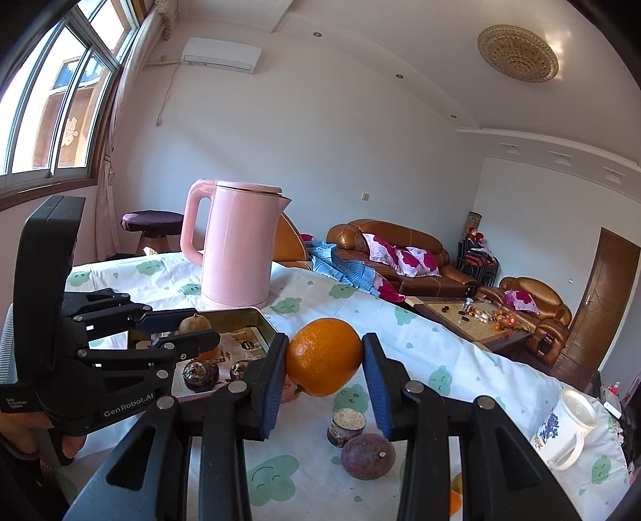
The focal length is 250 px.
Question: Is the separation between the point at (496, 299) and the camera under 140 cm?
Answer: no

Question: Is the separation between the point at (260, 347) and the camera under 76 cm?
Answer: yes

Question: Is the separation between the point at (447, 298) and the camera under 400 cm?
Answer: yes

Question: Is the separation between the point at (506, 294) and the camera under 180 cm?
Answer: no

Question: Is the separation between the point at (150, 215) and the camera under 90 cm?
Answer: no

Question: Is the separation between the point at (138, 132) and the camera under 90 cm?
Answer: no

